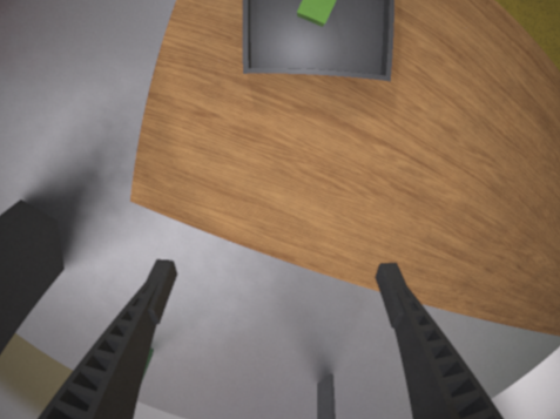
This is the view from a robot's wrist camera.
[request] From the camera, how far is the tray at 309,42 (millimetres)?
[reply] 294 millimetres or so.
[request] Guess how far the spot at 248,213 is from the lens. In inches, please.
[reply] I'd estimate 17 inches.
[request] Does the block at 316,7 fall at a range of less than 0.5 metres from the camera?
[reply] yes
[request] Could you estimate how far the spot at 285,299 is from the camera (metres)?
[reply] 1.51 metres, roughly.
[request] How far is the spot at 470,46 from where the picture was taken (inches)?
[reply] Roughly 11 inches.
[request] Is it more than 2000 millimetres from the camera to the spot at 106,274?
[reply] no
